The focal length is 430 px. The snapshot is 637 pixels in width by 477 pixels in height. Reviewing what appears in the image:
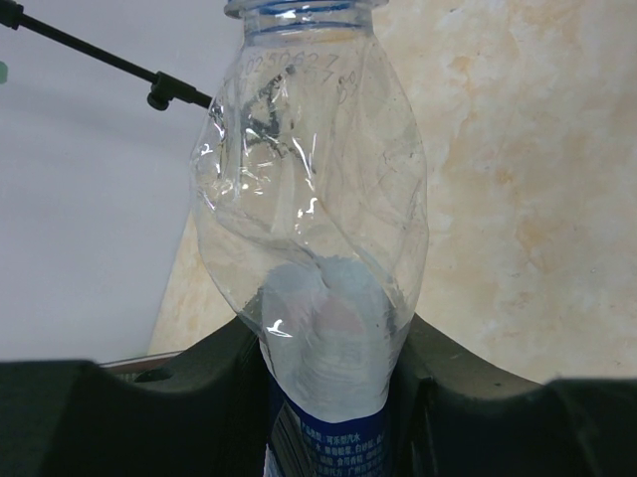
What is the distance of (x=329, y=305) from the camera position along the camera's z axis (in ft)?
0.263

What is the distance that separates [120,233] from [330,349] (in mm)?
626

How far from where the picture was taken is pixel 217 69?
669 millimetres

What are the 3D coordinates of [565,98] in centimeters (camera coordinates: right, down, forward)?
(16.6, -9.4, 28.2)

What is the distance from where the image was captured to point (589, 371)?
239 mm

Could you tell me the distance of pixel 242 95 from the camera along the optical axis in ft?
0.276

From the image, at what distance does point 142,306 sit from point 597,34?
655 mm

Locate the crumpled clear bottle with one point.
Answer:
(313, 199)

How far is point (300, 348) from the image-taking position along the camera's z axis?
0.082 metres

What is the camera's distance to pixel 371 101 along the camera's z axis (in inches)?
3.43

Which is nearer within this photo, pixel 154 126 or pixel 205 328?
pixel 205 328

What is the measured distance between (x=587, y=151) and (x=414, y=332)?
0.233m

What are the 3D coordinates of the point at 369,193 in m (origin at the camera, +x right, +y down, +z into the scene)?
(0.010, -0.009, 0.084)

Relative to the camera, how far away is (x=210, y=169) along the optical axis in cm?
8.7

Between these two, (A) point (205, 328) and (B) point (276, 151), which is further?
(A) point (205, 328)

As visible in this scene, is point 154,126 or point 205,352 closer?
point 205,352

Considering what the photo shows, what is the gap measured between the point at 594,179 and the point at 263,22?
0.251 meters

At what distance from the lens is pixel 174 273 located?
2.223ft
